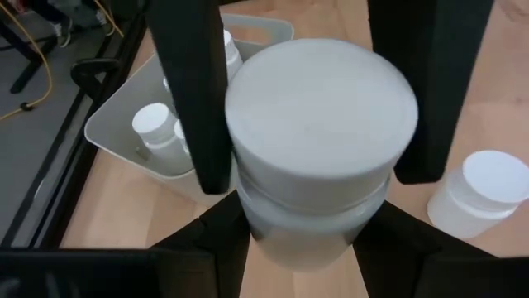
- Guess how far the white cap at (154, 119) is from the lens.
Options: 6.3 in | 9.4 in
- 9.4 in
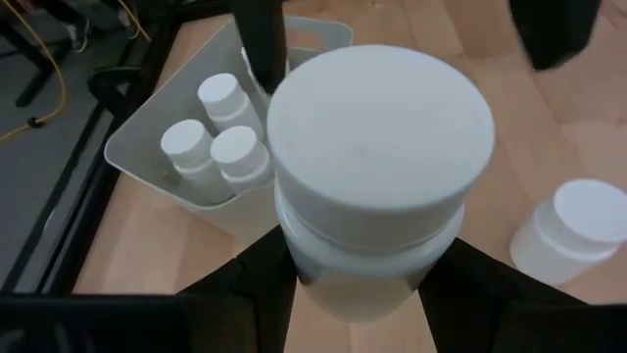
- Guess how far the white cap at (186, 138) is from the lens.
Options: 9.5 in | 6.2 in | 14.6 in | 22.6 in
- 9.5 in
